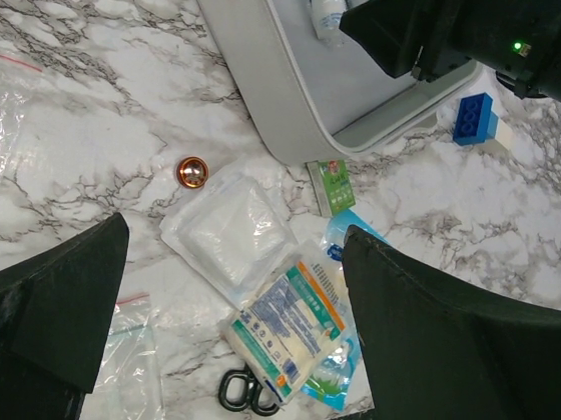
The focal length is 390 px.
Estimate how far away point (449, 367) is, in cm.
6.8
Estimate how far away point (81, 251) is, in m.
0.110
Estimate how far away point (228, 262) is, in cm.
31.4
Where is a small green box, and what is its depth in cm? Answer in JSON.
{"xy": [331, 179], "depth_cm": 38.0}
